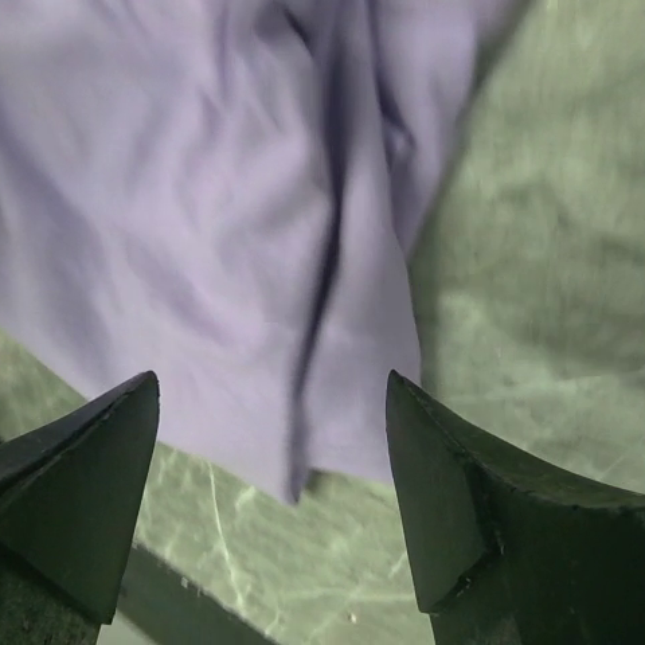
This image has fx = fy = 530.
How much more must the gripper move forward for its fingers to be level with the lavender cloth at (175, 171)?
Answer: about 8.1 cm
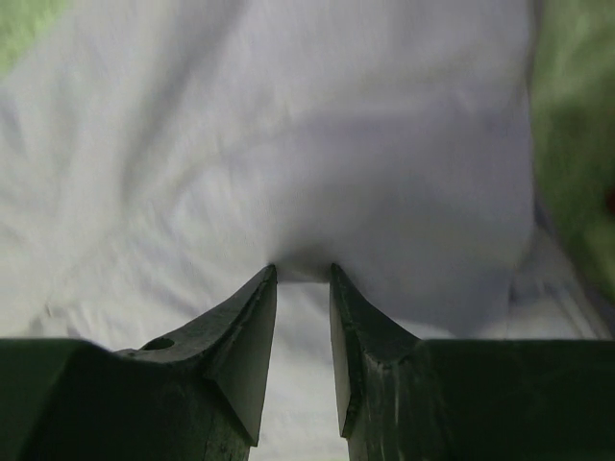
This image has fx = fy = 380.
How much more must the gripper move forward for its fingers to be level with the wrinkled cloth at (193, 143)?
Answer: about 3.2 cm
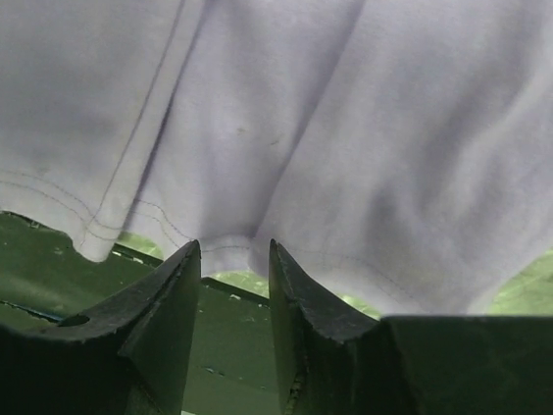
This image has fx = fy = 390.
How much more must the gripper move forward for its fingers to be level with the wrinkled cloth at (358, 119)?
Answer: about 2.9 cm
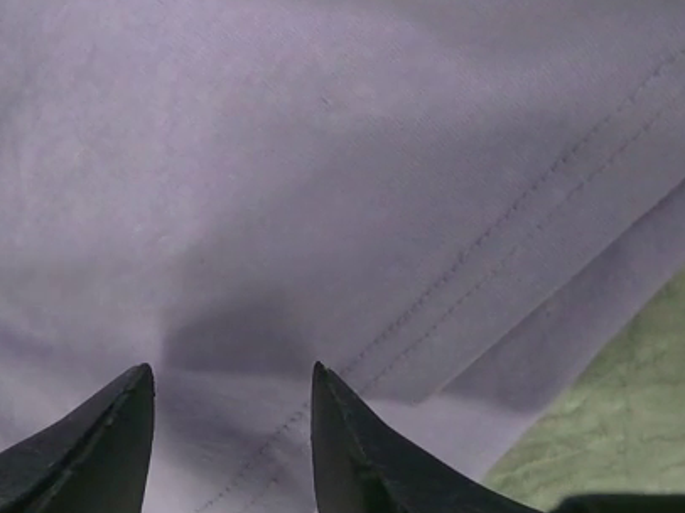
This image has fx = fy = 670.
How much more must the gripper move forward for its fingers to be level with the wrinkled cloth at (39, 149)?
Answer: about 3.7 cm
